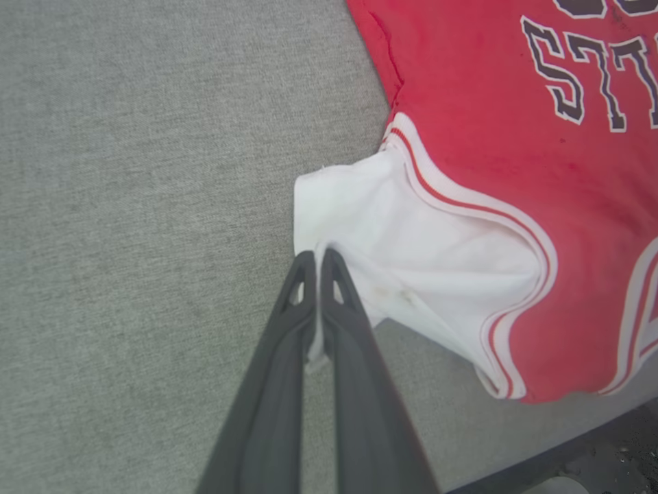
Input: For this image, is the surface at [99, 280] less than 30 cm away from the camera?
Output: yep
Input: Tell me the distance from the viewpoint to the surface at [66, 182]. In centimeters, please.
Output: ~14.4 cm
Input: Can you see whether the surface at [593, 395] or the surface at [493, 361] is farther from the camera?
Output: the surface at [593, 395]
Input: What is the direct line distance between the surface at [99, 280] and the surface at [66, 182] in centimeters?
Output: ~4.6 cm
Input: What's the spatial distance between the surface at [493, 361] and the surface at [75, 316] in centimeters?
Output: ~18.1 cm
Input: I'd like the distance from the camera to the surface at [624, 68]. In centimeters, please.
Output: ~19.1 cm
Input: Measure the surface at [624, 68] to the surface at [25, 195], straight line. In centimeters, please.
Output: ~32.7 cm
